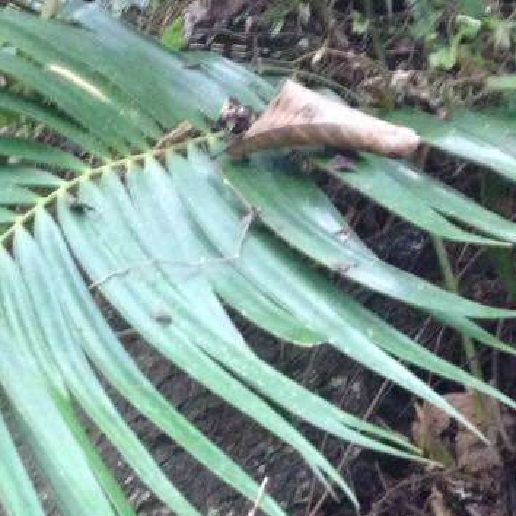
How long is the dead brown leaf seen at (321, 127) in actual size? 13.5 cm
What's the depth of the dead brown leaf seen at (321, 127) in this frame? 155.3 cm
